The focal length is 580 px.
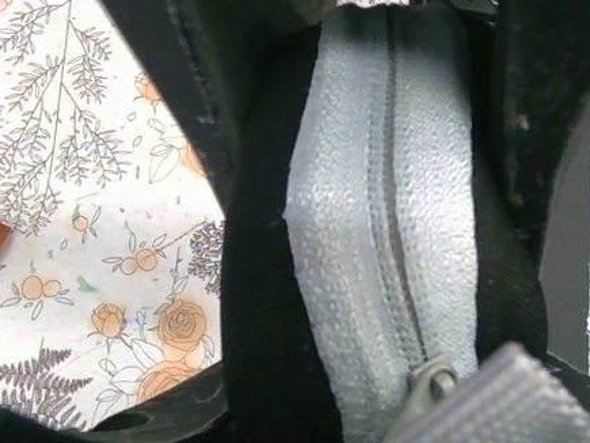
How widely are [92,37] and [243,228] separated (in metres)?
0.347

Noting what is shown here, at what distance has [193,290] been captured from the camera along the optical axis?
0.352 metres

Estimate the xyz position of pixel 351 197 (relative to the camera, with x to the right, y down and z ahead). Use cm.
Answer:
(0.7, -0.3, 6.7)

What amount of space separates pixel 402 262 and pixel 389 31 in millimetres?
37

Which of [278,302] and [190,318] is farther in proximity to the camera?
[190,318]

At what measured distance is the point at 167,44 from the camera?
0.077 m

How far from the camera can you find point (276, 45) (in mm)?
90

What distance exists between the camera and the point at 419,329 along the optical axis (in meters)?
0.064

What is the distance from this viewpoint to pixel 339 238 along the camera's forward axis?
0.066m

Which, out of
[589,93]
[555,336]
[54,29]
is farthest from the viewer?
[54,29]

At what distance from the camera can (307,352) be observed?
6.6 cm

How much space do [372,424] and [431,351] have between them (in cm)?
1.1

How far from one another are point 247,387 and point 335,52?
1.81 inches

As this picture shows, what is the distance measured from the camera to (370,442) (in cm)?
6.5

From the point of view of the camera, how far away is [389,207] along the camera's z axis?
0.066 m

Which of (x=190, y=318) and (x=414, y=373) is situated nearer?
(x=414, y=373)

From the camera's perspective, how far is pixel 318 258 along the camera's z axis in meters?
0.066

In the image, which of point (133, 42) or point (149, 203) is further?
point (149, 203)

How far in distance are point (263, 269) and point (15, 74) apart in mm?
355

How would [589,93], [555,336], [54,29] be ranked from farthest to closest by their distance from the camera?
[54,29]
[555,336]
[589,93]

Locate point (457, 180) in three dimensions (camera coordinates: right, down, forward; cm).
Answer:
(2.0, -0.5, 6.8)

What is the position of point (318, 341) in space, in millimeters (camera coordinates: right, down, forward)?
(3, 13, 66)

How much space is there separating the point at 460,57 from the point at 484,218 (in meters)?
0.027
